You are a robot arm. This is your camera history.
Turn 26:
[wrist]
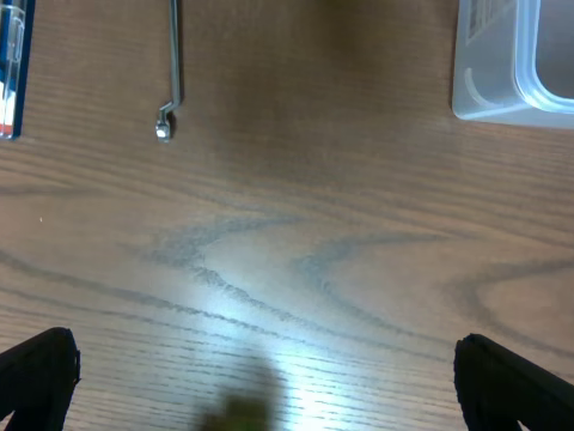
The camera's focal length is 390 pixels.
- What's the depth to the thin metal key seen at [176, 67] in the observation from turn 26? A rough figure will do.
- 261 millimeters
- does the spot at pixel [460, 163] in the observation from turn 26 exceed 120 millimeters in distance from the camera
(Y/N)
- Y
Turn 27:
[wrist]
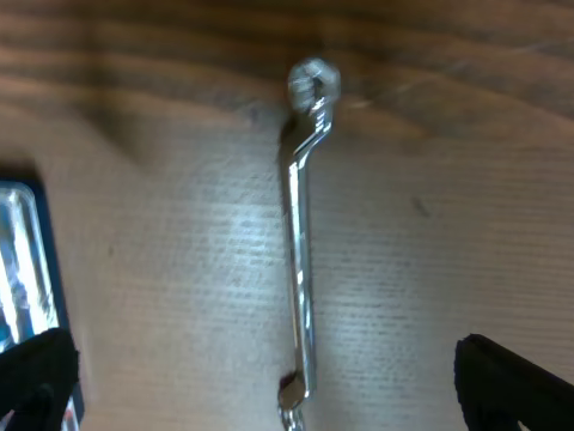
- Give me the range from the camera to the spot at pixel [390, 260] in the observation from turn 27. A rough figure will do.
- 158 millimeters
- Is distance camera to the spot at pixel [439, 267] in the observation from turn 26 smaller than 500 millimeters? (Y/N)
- Y
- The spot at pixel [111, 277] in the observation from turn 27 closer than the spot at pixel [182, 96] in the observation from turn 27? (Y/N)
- N
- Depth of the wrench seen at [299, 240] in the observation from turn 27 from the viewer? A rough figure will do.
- 152 millimeters
